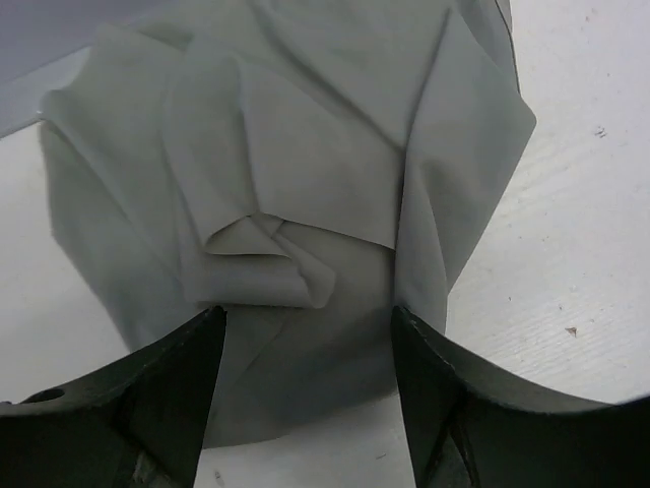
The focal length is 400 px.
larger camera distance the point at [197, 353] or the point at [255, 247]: the point at [255, 247]
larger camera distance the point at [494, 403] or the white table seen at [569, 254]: the white table seen at [569, 254]
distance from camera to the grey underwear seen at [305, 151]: 151 millimeters
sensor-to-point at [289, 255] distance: 150 millimeters
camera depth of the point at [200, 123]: 152 millimeters
